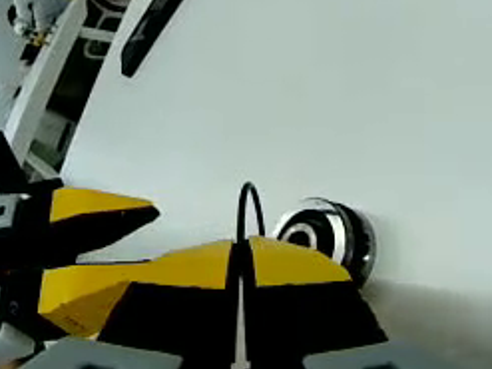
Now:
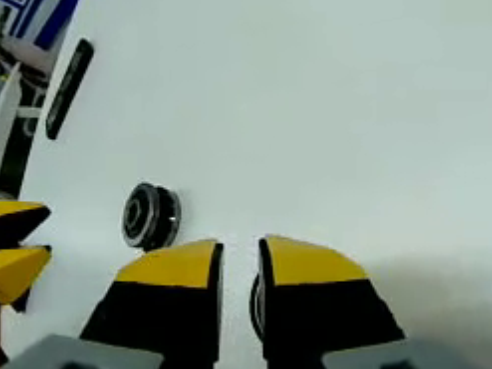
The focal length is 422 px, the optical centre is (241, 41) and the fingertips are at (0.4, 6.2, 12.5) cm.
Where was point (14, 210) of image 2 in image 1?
[103, 207]
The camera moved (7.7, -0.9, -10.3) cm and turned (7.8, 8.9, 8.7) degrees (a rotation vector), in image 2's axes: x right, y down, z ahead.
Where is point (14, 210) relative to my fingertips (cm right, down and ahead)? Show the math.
In image 1: (103, 207)
Lens distortion: too large to triangulate
Estimated depth ≈ 21.7 cm
Right of the camera ≈ -13.9 cm
Down from the camera ≈ 10.4 cm
Offset = (right, down, depth) - fingertips = (-13.9, 10.4, 21.7) - (0.4, 6.2, 12.5) = (-14.3, 4.2, 9.2) cm
Would closing now pinch that exact spot? no
